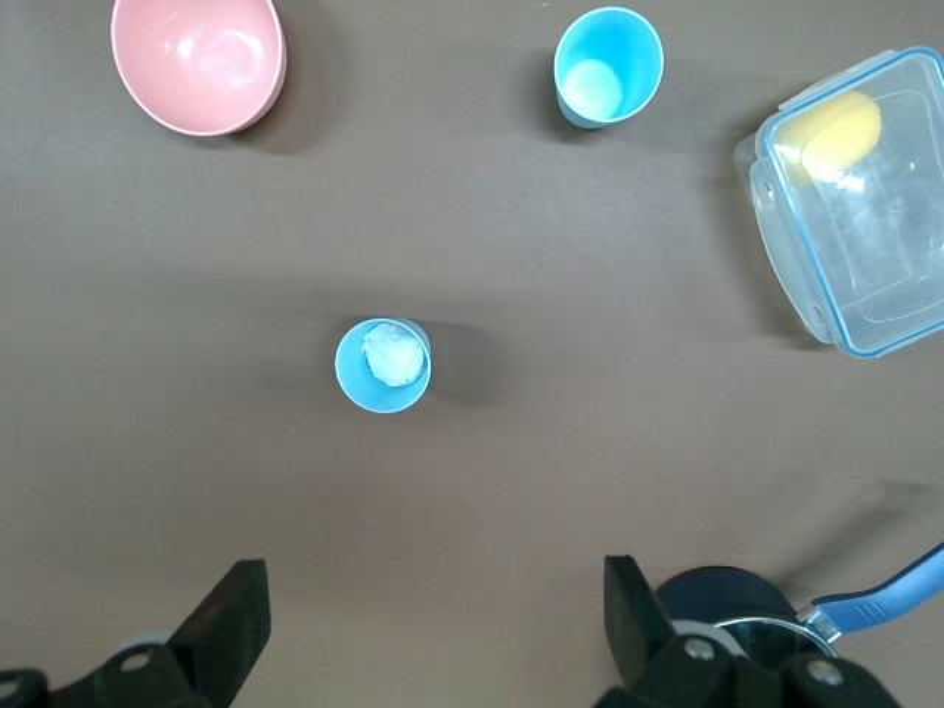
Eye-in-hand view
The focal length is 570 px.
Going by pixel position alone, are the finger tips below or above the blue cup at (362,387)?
below
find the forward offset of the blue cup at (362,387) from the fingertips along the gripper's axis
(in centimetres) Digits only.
32.7
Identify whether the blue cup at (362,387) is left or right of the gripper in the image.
left
